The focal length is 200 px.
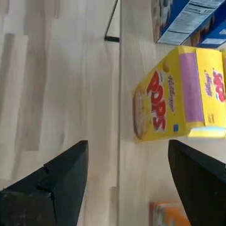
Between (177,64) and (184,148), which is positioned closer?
(184,148)

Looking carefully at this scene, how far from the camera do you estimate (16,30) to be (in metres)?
0.409

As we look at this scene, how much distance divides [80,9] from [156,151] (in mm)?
361

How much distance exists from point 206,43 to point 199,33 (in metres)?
0.020

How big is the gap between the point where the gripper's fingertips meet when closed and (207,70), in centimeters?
9.4

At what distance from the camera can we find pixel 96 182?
0.386m

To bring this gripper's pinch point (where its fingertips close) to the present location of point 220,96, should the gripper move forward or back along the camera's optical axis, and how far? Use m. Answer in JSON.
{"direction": "forward", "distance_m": 0.045}

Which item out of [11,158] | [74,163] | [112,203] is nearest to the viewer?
[74,163]

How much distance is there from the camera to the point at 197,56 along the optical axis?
0.158 m

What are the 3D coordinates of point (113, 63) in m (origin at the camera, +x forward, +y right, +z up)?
(0.442, 0.001, 0.107)

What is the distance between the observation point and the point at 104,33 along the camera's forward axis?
0.452 m

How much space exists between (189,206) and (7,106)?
1.233 ft

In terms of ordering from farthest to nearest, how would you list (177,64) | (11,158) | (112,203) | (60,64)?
(60,64) > (112,203) > (11,158) > (177,64)

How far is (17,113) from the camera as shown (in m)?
0.378

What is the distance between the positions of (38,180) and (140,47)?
0.871 feet

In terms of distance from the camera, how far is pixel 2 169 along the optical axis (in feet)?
1.163

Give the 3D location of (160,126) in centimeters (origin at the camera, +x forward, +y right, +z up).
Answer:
(19.1, 4.5, -1.3)

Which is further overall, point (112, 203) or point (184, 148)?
point (112, 203)

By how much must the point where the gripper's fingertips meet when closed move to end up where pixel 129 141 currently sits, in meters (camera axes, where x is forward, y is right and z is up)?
(0.154, 0.012, -0.018)

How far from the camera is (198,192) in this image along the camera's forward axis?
0.076 metres

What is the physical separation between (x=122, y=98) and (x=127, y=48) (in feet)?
0.249

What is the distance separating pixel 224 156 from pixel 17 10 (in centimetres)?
46.9

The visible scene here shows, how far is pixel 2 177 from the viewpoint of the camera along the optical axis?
13.85 inches

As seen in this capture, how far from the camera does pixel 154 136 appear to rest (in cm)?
20.3

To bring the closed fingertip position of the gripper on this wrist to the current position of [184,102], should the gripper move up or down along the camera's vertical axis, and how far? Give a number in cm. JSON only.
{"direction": "up", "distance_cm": 2.7}

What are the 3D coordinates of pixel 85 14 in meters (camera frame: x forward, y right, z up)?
(0.450, -0.062, 0.219)
